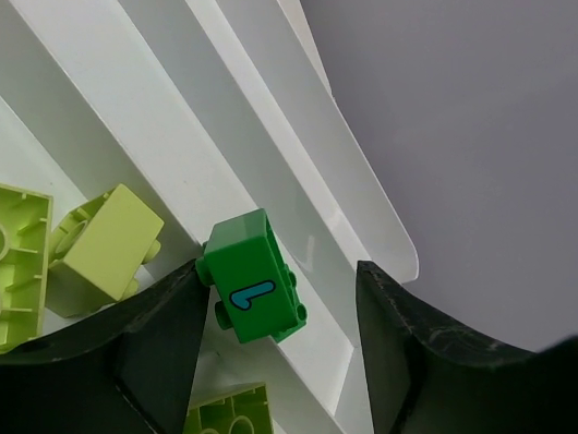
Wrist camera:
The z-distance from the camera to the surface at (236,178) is 9.0 in.
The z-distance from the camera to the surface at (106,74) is 7.0 in.
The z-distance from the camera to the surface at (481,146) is 14.9 in.
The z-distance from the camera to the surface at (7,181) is 5.3 in.
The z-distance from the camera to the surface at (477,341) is 3.0 in.
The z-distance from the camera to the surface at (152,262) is 6.4 in.
